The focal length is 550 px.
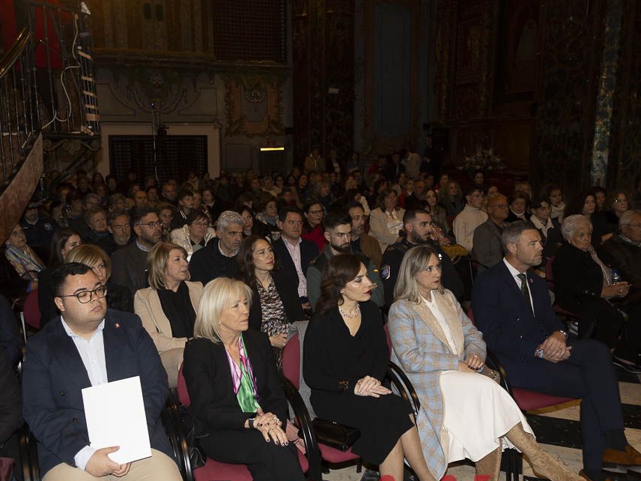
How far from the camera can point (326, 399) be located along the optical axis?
284 cm

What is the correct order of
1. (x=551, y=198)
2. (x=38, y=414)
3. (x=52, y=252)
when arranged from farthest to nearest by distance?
1. (x=551, y=198)
2. (x=52, y=252)
3. (x=38, y=414)

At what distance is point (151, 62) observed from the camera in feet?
45.7

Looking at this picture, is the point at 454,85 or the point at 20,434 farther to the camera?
the point at 454,85

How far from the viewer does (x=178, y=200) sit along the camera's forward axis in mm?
7140

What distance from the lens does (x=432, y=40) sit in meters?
16.5

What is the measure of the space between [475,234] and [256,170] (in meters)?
10.5

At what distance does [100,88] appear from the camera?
45.6 ft

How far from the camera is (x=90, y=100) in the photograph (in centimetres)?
637

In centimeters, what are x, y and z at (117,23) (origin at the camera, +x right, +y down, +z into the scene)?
(-509, -542, 1355)

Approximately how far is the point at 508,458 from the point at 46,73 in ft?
17.8

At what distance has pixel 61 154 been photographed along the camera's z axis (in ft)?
43.3

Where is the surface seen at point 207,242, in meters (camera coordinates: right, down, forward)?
(-1.02, 0.02, 4.89)

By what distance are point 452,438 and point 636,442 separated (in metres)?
1.57

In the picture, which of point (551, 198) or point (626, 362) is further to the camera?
point (551, 198)

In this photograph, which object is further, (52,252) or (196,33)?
(196,33)

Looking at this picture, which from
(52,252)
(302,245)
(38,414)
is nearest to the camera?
(38,414)

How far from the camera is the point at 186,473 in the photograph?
2.32 meters

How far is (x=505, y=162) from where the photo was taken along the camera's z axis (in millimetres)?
13525

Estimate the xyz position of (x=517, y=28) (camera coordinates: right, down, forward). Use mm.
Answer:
(4724, -5100, 13602)

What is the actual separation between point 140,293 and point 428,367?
71.9 inches

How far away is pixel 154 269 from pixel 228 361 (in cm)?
105

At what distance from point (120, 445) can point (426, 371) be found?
1622 millimetres
